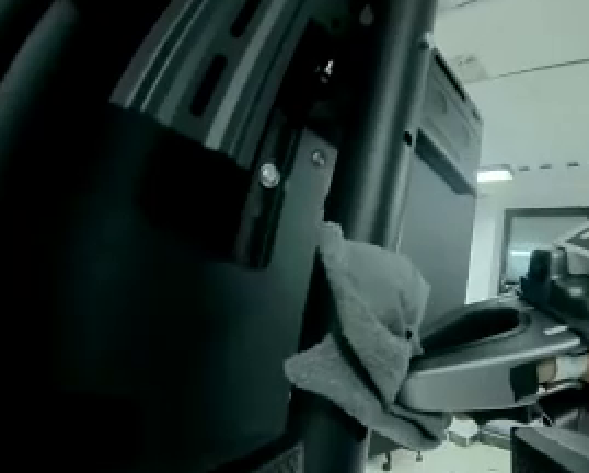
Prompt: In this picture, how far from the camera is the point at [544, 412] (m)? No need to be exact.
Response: 0.14 metres

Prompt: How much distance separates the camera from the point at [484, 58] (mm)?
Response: 1497 millimetres

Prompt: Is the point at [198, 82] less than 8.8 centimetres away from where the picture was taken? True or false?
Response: false

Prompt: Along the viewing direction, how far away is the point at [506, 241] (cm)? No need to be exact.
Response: 327 centimetres

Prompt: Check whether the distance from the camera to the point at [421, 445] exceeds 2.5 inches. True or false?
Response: true

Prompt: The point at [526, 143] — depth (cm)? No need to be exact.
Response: 251 centimetres

